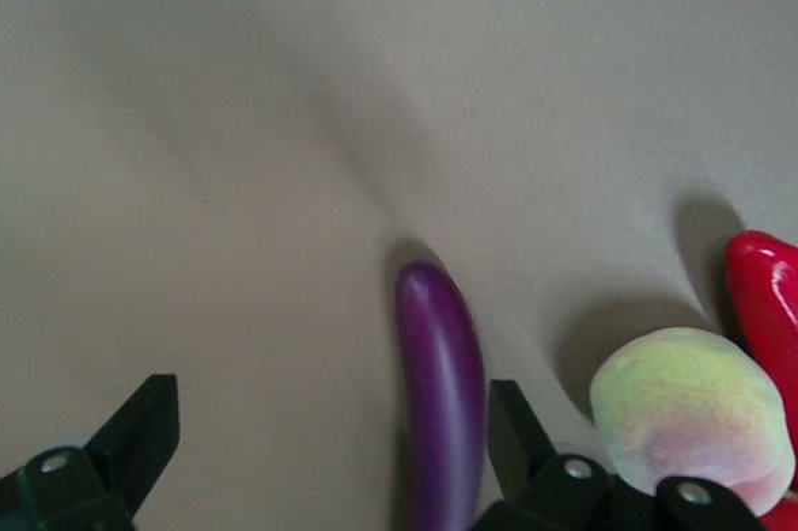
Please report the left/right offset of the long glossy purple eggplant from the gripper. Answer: 4.3 cm right
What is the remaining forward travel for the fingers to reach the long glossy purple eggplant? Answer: 7.4 cm
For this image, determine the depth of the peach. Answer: 21.1 cm
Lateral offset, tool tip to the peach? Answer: 13.8 cm right
